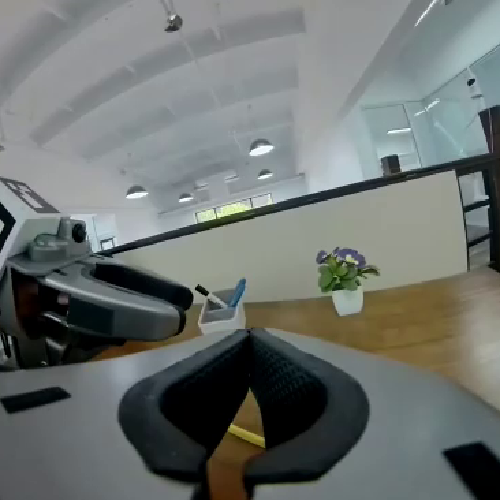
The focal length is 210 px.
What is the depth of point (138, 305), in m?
0.118
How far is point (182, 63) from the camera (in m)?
2.658
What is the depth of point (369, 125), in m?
3.111
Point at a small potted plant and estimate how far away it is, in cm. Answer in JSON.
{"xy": [342, 267], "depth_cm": 38.5}
